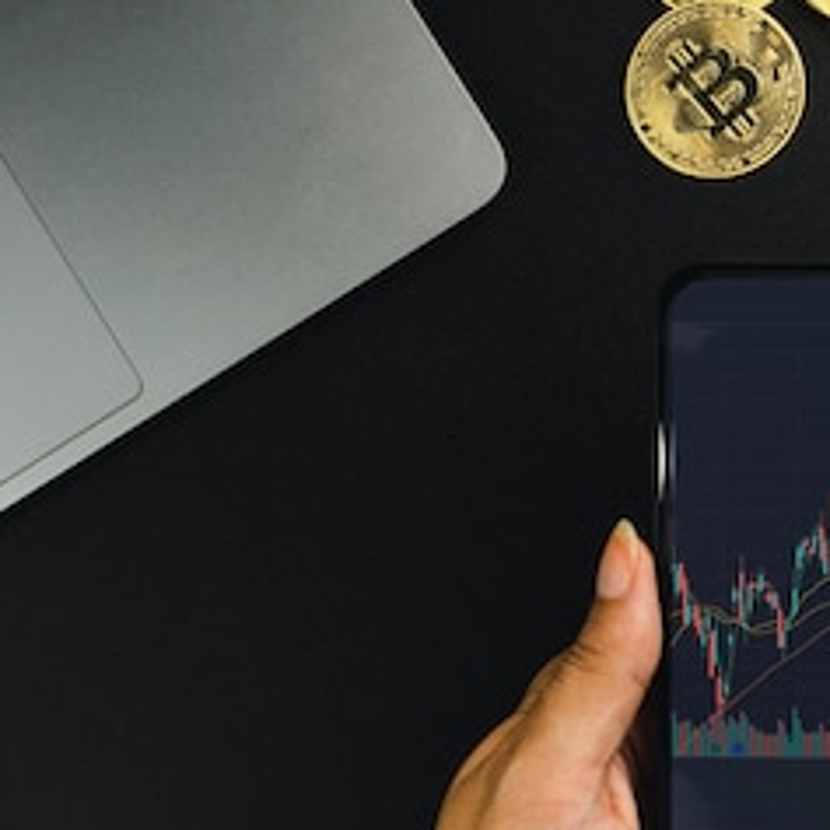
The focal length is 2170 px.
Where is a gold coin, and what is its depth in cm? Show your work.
Pixel: (716, 89)
Edge pixels: (632, 127), (796, 47)
Span in pixels = √((796 − 632)² + (127 − 47)²) = 182 px
True span ≈ 4.0 cm
Distance = focal length × true span / span in pixels = 2170 × 4.0 / 182 = 47.7 cm
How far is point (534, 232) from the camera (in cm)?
48.1
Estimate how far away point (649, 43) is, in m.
0.478
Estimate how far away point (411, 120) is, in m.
0.460
